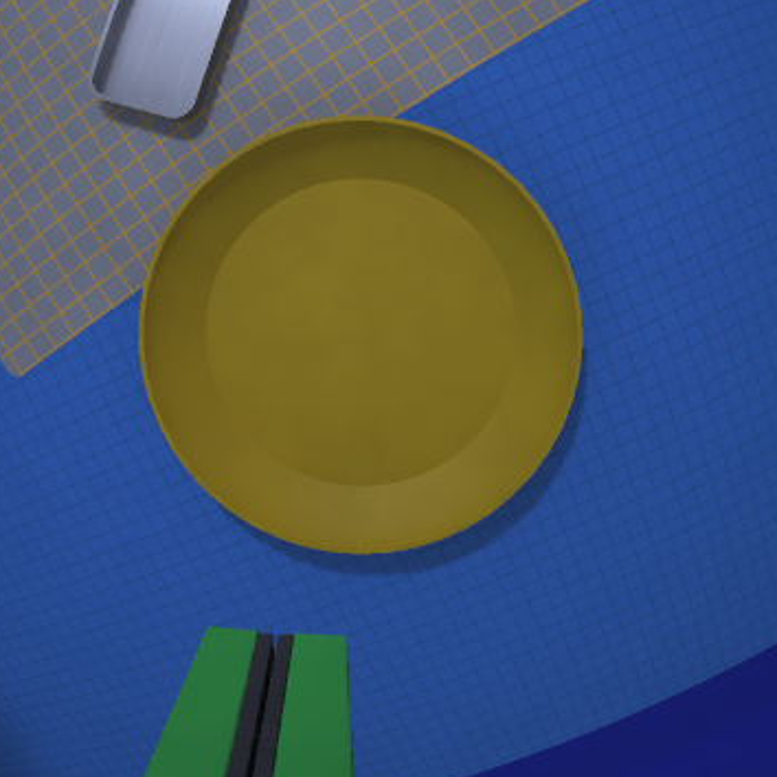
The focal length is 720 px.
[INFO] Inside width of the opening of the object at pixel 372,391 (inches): 9.2
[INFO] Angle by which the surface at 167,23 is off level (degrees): 0
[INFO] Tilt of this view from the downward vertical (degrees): 13
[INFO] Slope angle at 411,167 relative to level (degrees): 37
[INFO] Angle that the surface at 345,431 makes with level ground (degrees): 0
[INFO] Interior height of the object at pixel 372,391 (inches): 1.0
